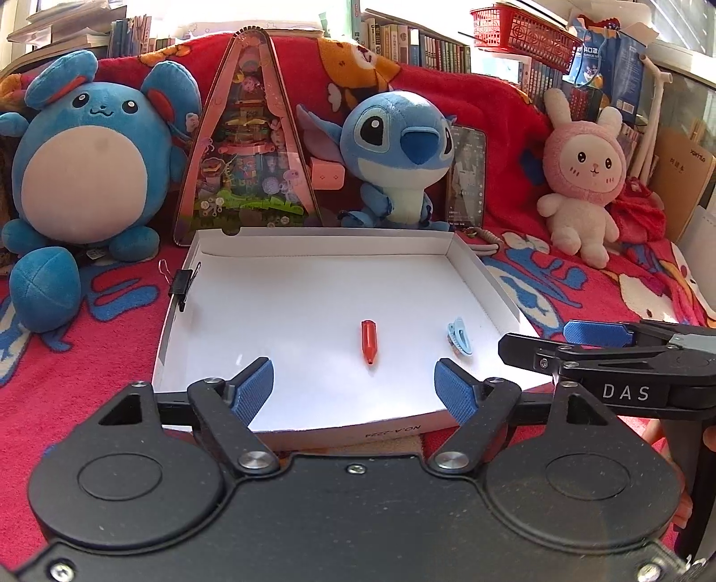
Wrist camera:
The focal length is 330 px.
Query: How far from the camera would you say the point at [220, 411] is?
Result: ~3.1 inches
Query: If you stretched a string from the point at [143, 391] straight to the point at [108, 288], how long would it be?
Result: ~10.7 inches
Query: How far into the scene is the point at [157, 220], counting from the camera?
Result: ~13.7 inches
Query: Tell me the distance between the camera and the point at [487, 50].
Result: ~19.6 inches
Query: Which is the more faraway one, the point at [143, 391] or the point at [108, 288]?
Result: the point at [108, 288]
